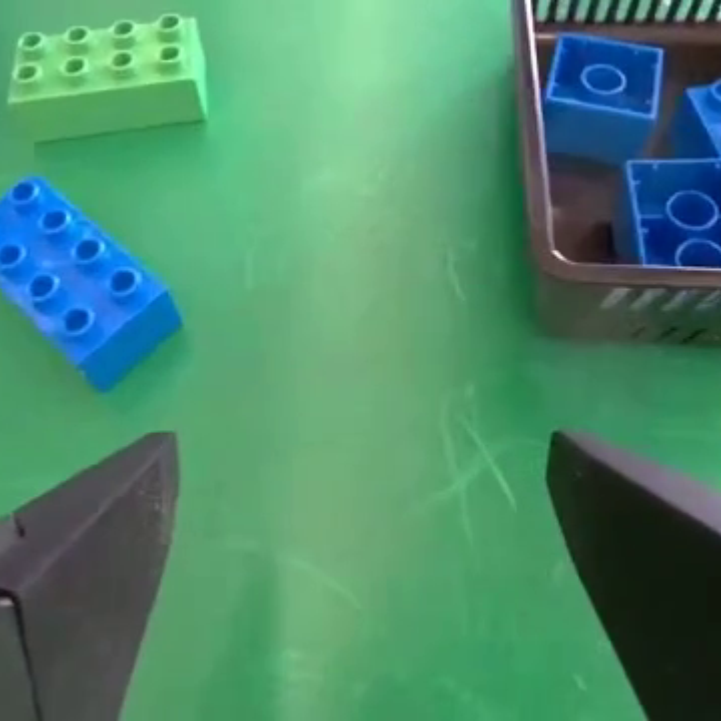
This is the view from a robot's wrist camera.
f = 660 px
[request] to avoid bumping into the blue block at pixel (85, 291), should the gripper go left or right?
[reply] Right.
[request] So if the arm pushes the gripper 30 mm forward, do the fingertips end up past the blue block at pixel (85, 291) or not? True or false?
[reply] False.
